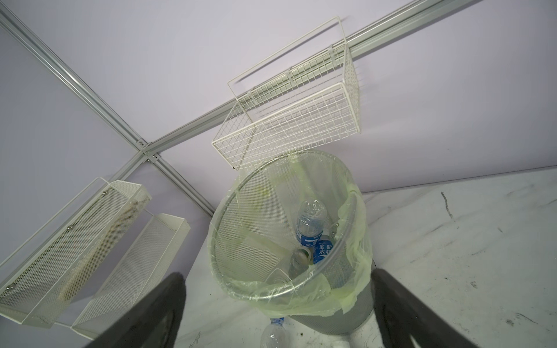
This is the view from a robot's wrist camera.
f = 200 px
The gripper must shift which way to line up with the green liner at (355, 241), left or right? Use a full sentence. For alignment with the green liner at (355, 241), the direction of travel is right.
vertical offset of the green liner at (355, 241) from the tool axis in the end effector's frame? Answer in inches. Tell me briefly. It's 3.9 inches down.
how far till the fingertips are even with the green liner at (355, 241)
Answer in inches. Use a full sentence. Along the tool axis, the green liner at (355, 241) sits beyond the tool tip by 4.7 inches.
